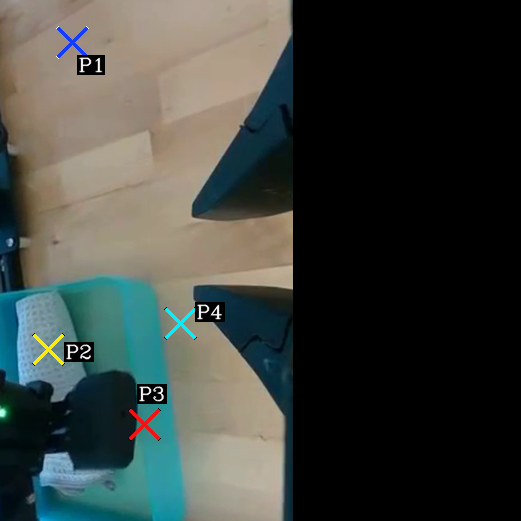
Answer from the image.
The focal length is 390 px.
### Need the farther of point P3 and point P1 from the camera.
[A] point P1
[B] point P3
[A]

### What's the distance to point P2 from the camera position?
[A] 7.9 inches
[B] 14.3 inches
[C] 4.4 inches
[B]

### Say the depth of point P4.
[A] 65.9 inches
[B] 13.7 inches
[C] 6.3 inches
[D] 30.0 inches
[B]

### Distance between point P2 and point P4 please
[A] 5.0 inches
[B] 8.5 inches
[A]

